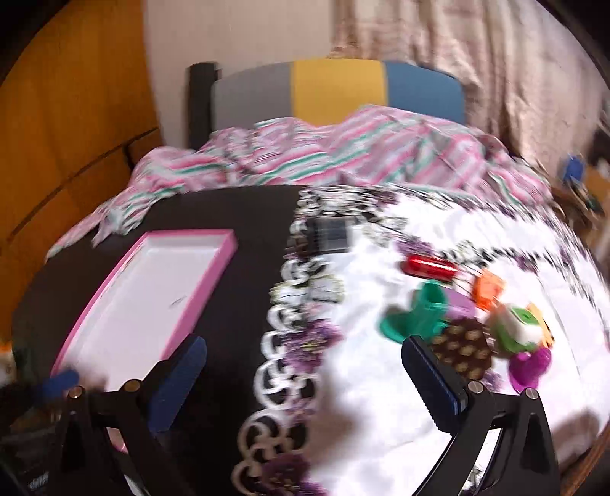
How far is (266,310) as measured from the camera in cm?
24.5

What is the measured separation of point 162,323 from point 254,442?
0.569 ft

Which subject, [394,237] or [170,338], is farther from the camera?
[394,237]

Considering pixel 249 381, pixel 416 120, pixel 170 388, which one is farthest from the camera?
pixel 416 120

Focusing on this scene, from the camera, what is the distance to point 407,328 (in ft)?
0.682

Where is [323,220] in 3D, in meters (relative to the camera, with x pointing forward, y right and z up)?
(0.284, 0.024, 0.057)

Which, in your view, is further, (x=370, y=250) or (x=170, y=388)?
(x=370, y=250)

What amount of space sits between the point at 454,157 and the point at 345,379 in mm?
643

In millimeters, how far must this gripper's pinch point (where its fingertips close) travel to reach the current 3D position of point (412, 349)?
60

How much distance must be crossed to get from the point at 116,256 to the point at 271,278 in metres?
0.342

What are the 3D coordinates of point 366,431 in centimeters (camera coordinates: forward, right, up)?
(14.9, 5.1, -13.2)

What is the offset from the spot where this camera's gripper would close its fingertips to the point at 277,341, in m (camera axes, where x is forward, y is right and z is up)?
(0.090, -0.026, -0.036)

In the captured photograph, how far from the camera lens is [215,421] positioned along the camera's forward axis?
0.523ft

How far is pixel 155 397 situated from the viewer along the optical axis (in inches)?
2.19

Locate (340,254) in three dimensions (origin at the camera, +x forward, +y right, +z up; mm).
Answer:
(302, 48, 15)

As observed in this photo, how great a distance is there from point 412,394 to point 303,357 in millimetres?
106

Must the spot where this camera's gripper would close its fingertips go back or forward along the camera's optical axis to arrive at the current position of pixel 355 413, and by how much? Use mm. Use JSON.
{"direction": "forward", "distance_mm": 33}

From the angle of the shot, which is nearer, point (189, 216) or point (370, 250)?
point (370, 250)

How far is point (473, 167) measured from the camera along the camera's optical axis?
0.493 meters

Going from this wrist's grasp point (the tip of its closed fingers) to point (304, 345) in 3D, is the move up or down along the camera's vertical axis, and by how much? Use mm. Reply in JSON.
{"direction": "down", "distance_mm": 38}

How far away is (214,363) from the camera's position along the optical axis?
0.660 ft

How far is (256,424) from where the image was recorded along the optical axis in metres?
0.159

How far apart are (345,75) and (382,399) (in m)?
1.061

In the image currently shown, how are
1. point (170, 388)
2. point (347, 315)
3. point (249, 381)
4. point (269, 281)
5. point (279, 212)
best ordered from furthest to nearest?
1. point (279, 212)
2. point (269, 281)
3. point (347, 315)
4. point (249, 381)
5. point (170, 388)

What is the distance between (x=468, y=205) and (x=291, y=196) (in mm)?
376

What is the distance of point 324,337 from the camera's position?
0.716ft

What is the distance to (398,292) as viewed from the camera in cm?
25.0
